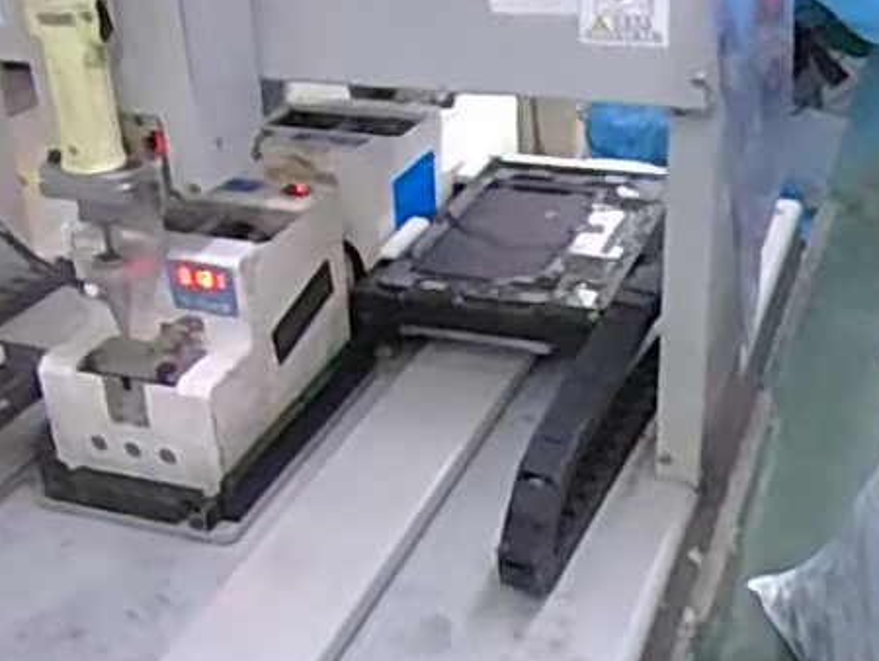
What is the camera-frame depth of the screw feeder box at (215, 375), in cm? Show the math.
Edge pixels: (317, 187), (119, 511)
True size across the line of sight ≈ 24.2 cm
Apparent size = √((317 − 119)² + (511 − 187)²) = 380 px
Focal length ≈ 1280 px
Distance from the camera = focal length × true size / apparent size = 1280 × 24.2 / 380 = 81.5 cm
